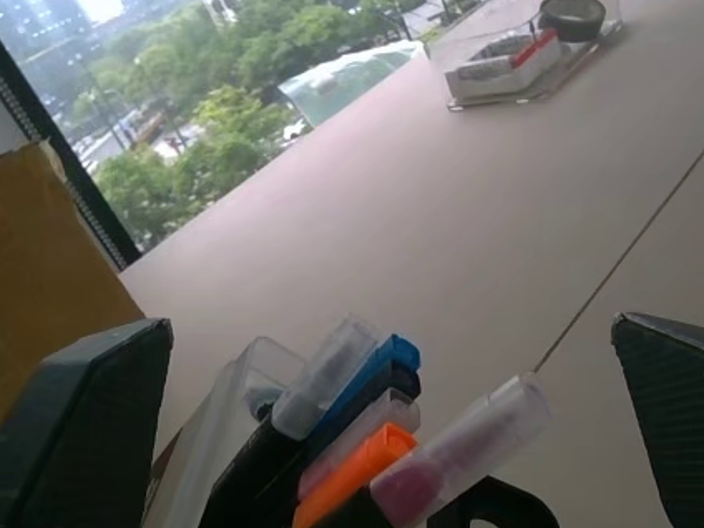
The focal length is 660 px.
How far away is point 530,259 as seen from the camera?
30.8cm

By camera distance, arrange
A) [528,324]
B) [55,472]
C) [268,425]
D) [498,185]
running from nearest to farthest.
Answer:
[55,472], [268,425], [528,324], [498,185]

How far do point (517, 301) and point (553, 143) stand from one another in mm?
168

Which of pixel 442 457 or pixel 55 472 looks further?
pixel 442 457

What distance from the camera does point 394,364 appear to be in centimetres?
14.0

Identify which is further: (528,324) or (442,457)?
(528,324)

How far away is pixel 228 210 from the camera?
59.4 cm

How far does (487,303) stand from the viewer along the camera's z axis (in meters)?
0.291

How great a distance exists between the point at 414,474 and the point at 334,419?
1.41 inches

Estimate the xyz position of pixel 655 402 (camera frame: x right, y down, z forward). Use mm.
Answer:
(41, 19, 91)

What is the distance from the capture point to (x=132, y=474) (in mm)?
80

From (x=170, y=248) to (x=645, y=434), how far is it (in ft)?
1.712

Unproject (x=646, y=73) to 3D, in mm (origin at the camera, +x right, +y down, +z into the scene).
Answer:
(196, -126, 448)

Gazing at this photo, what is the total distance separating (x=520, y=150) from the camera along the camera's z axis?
1.399ft

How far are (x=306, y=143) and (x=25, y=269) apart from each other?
0.393 m

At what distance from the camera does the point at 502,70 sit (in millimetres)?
500

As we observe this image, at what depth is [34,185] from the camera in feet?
1.036

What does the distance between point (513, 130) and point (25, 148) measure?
0.310 meters

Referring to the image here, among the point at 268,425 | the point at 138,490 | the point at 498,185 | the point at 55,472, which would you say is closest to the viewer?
the point at 55,472

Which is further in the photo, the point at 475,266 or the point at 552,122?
the point at 552,122

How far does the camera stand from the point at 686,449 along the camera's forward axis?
8.2cm

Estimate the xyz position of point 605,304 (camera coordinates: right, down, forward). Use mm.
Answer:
(98, 16, 259)

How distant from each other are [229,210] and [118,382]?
1.722 ft
